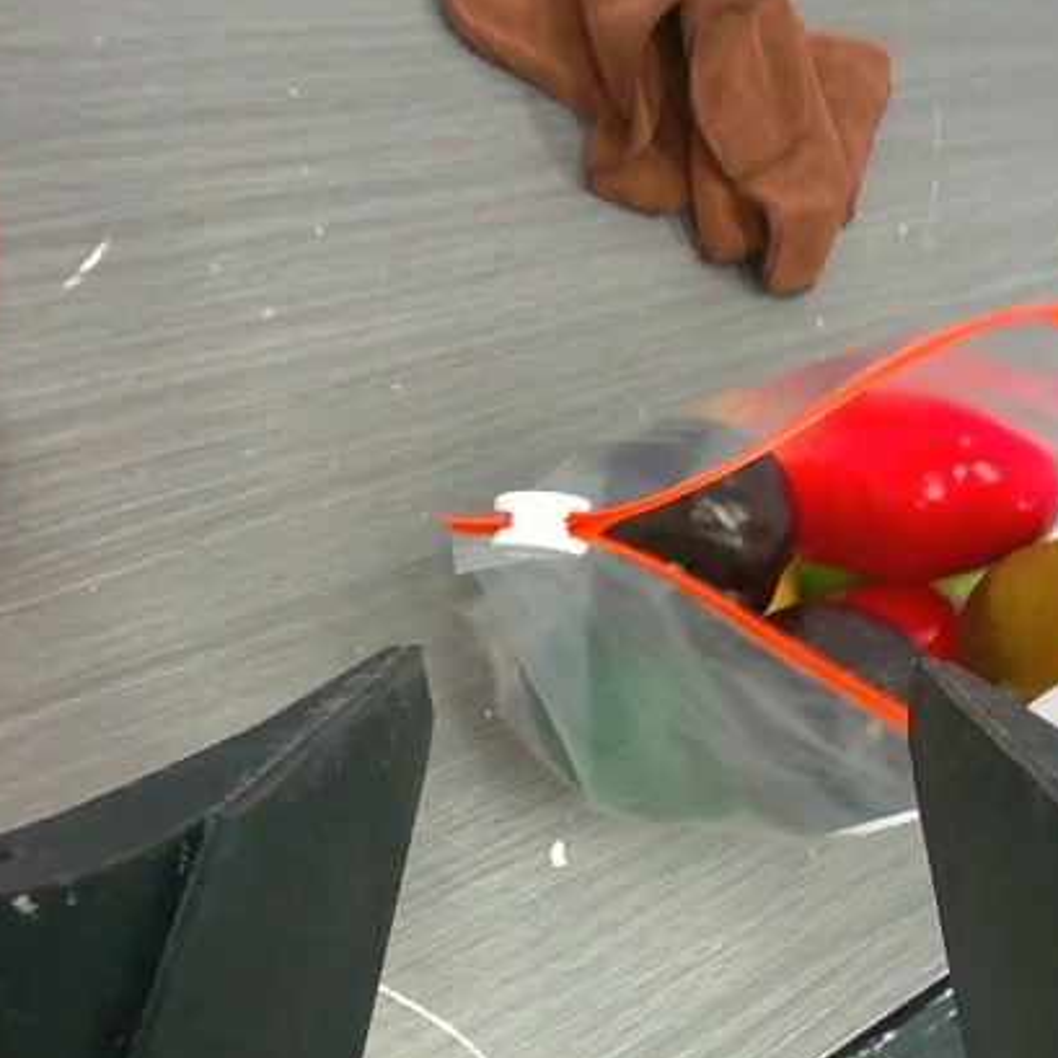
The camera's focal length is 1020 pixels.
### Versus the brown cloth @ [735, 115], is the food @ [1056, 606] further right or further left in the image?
right

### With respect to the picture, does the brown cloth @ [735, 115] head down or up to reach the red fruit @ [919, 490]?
down

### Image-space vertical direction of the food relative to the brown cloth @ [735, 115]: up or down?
down

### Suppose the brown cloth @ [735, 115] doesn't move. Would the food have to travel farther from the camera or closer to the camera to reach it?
farther

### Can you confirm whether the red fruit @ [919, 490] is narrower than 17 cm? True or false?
True.

